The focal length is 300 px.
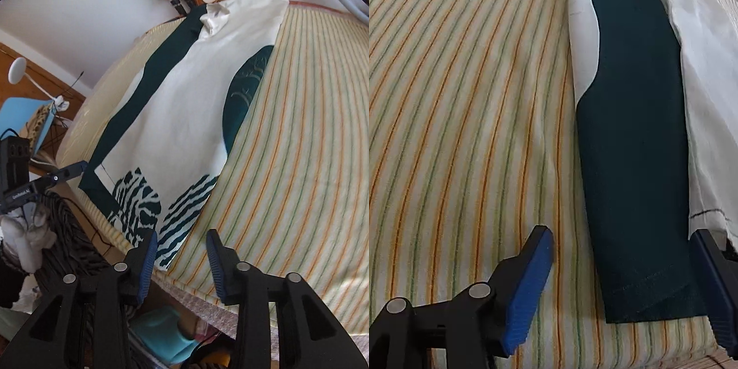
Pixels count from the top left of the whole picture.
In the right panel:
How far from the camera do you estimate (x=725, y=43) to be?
257mm

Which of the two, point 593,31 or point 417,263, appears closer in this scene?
point 417,263

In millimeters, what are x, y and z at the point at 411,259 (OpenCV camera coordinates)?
(-62, 32, 114)

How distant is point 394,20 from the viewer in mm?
153

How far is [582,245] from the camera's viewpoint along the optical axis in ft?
0.450

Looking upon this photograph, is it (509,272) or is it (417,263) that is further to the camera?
(417,263)

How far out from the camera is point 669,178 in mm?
163

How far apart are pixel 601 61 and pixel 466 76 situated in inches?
3.45

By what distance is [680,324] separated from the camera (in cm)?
13.4

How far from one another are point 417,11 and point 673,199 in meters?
0.205

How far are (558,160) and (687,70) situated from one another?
0.455ft

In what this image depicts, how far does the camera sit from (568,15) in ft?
0.649

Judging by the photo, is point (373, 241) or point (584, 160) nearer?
point (373, 241)

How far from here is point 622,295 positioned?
0.129 m

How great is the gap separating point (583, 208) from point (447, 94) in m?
0.093

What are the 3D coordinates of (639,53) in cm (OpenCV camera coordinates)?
(6.1, -9.7, 19.6)

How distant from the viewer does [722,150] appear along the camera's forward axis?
0.181 meters
